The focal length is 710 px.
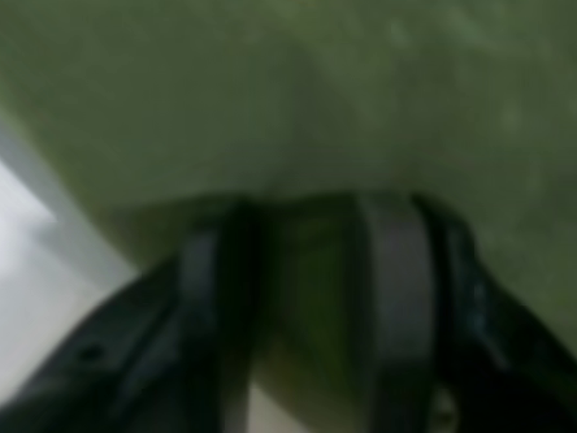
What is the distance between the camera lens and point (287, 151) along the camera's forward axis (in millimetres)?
113

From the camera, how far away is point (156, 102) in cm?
11.1

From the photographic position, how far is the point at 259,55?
0.113m

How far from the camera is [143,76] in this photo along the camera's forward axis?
0.111m
